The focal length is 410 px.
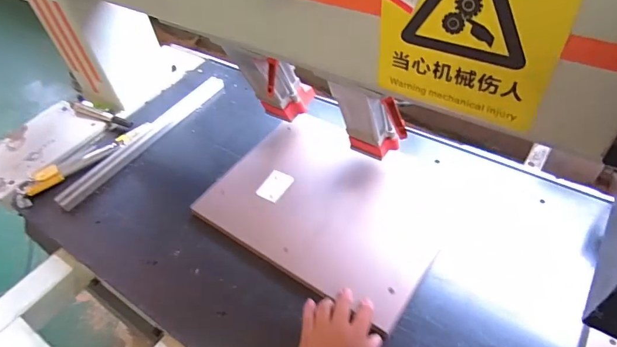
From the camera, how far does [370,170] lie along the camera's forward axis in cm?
73.3

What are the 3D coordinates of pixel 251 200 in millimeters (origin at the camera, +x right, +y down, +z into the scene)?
(-98, 47, 702)

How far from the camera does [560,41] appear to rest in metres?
0.302

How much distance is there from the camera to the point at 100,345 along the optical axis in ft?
4.448

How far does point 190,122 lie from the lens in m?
0.890

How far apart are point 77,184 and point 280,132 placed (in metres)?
0.396

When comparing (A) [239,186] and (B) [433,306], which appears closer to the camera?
(B) [433,306]

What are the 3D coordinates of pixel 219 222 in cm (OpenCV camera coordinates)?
(-14.7, 8.1, 67.4)

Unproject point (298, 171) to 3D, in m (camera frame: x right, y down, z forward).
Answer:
(-0.018, -0.004, 0.734)

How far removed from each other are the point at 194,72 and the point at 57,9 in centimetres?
31.9

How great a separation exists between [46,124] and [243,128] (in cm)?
44.6

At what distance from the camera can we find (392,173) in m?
0.738

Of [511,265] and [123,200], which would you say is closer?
[511,265]

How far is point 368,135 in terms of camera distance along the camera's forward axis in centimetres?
62.0

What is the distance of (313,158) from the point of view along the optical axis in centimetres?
74.9

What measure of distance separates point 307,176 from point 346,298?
24.6 cm

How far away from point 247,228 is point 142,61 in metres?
0.502

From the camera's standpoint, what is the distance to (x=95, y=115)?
912 millimetres

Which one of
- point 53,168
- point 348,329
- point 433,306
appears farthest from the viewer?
point 53,168

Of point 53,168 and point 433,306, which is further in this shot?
point 53,168

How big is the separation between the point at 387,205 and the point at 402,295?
0.168 m

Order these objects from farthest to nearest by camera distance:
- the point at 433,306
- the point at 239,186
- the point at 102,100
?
the point at 102,100 → the point at 239,186 → the point at 433,306

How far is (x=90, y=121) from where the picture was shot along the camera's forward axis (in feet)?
2.972
